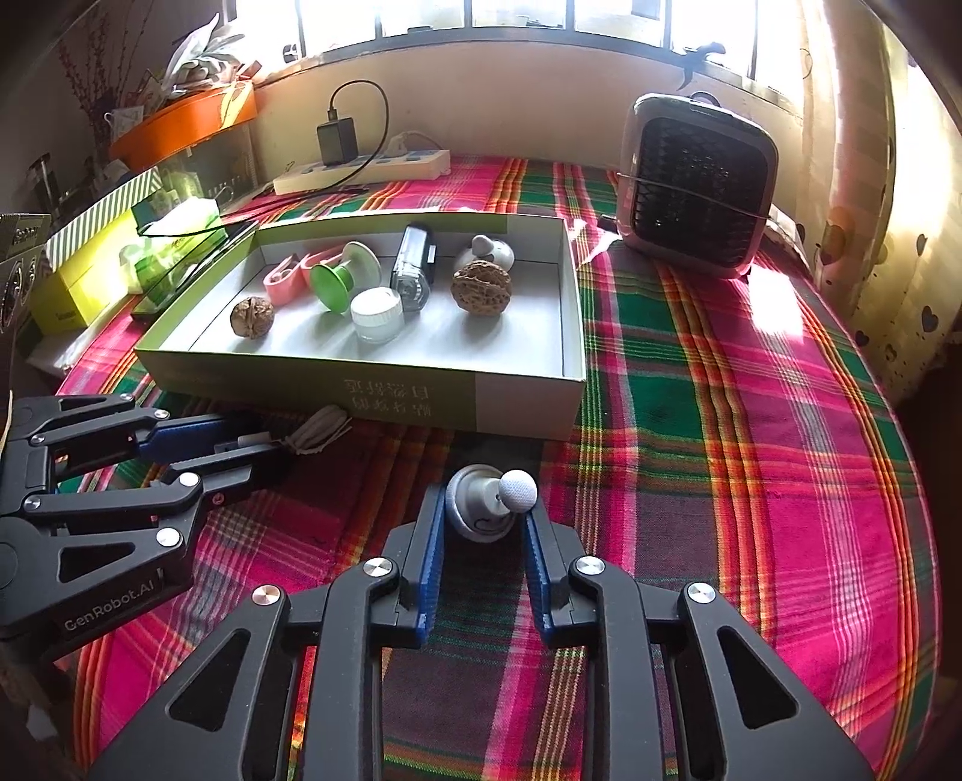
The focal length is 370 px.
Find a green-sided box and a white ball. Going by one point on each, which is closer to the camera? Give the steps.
Green-sided box: at (482, 375), depth ≈ 12.3 cm
White ball: at (516, 489), depth ≈ 10.2 cm
Comparison: 10.2 < 12.3
Closer: white ball
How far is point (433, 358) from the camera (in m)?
0.179
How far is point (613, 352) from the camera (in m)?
0.182
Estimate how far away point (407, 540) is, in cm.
9.1
